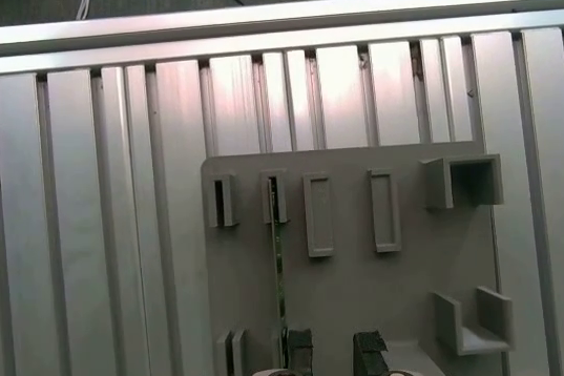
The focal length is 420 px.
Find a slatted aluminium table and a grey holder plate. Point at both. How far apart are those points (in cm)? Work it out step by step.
Slatted aluminium table: at (78, 227), depth ≈ 30.1 cm
Grey holder plate: at (393, 289), depth ≈ 29.9 cm
Difference in the image plane ≈ 23.3 cm
Depth difference = 30.1 - 29.9 = 0.2 cm
Total distance = √(difference in the image plane² + depth difference²) = √(23.3² + 0.2²) = 23.3 cm
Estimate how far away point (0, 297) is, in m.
0.297
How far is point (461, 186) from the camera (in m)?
0.301
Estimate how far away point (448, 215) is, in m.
0.302
